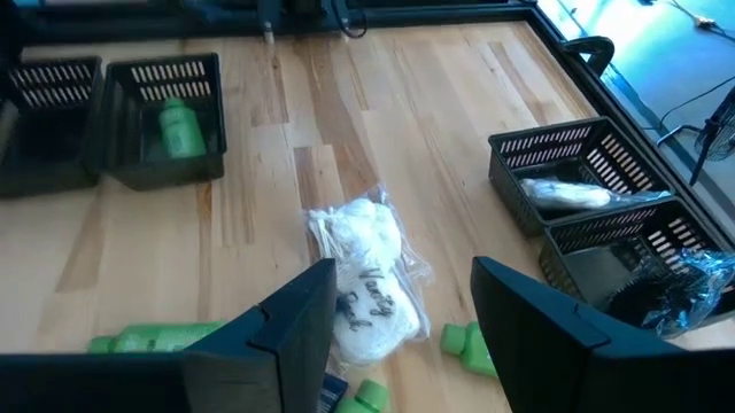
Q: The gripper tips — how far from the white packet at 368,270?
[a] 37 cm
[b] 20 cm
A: [b] 20 cm
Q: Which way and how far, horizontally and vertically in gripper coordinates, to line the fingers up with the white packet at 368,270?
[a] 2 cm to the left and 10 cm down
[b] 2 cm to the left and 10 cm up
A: [a] 2 cm to the left and 10 cm down
